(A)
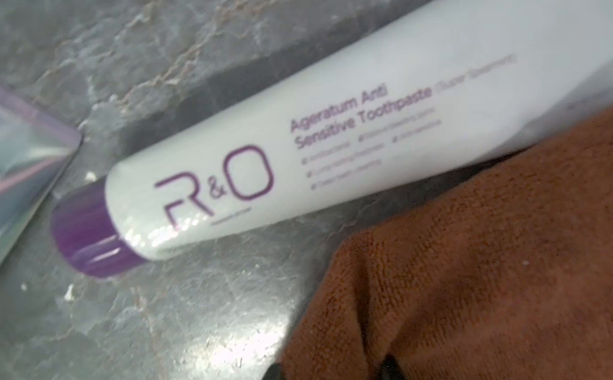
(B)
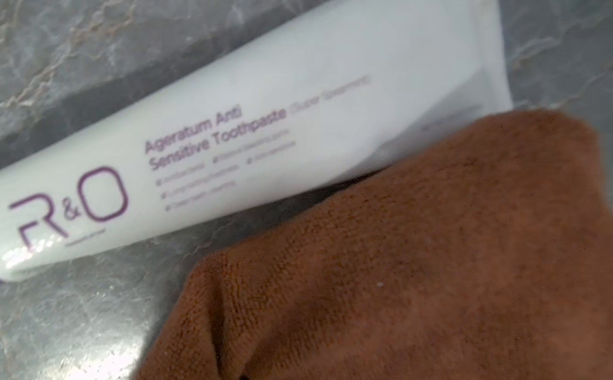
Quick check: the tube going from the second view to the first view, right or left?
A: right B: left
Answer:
A
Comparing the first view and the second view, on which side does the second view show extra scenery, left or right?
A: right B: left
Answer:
A
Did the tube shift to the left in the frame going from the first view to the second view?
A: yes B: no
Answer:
A
